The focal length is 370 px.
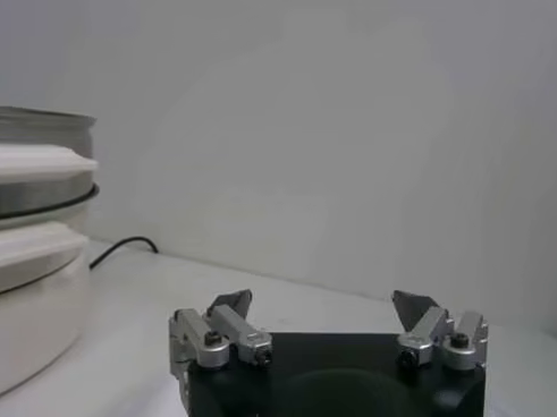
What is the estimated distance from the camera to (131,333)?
410 millimetres

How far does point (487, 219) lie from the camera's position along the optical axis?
47.1 cm

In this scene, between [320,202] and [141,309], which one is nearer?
[141,309]

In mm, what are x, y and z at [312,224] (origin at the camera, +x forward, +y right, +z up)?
(554, 52, -24)

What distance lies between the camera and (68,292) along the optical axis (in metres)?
0.35

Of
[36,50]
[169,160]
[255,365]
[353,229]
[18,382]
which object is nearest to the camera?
[255,365]

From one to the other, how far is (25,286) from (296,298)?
1.044 ft

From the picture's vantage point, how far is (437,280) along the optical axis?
0.51m

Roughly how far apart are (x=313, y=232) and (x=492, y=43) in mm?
339

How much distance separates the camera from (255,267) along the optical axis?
60.0 centimetres

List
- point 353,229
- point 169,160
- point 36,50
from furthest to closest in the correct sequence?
1. point 36,50
2. point 169,160
3. point 353,229

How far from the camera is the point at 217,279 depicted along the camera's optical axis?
56.7cm

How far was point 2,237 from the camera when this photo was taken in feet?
0.87

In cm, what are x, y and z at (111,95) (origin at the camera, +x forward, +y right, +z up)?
(63.2, -27.4, 18.6)

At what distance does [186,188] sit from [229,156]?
95mm

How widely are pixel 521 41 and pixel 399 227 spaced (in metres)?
0.27

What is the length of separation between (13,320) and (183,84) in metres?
0.40

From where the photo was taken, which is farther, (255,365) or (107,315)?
(107,315)

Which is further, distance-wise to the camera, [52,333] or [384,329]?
[384,329]

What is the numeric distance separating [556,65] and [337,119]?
0.883 feet

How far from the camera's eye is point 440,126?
468mm

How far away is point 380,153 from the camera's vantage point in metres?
0.50

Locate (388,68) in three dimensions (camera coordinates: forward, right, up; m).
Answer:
(0.477, 0.145, 0.184)
